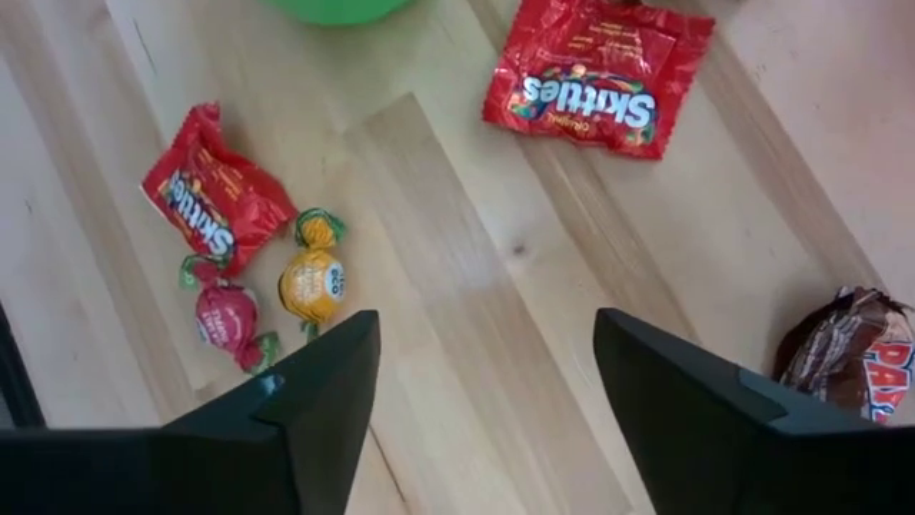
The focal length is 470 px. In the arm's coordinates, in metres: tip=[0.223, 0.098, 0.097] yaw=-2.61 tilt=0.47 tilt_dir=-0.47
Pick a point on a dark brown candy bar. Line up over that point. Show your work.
Dark brown candy bar: at (847, 351)
Going straight down, the gripper lands at: (541, 302)
Gap right in the image ≈ 0.113 m
Gap up in the image ≈ -0.015 m
Image right, in the arm's axes = (cos(yaw), sin(yaw)) = (cos(-2.61), sin(-2.61)) = (-0.862, -0.507)
Image up, in the arm's axes = (-sin(yaw), cos(yaw)) = (0.507, -0.862)
Move = gap right × image right + gap up × image up = 0.113 × (-0.862, -0.507) + (-0.015) × (0.507, -0.862) = (-0.105, -0.044) m
New position = tip + move = (0.223, 0.098) + (-0.105, -0.044) = (0.118, 0.054) m
Distance to move = √((-0.105)² + (-0.044)²) = 0.114 m
Lined up before the move (within 0.02 m)? 0.114 ≥ 0.02, so no
